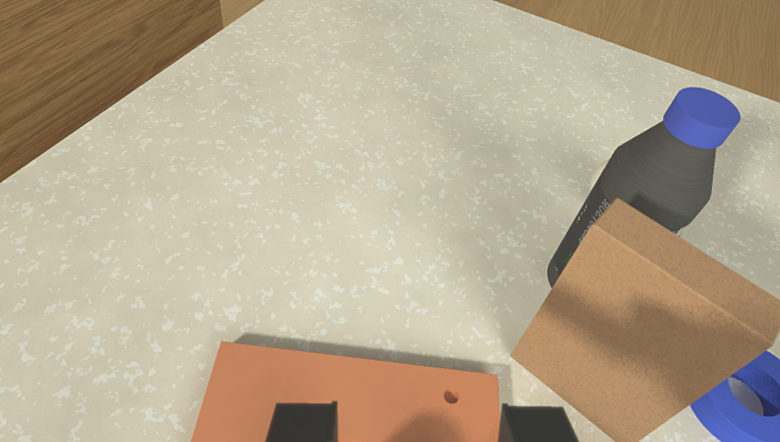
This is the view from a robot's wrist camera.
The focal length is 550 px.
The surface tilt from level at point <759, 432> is 0 degrees.
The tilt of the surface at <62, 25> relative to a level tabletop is 90 degrees.
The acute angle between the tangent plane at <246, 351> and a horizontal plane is 0 degrees.
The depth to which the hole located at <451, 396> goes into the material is 0.2 in.
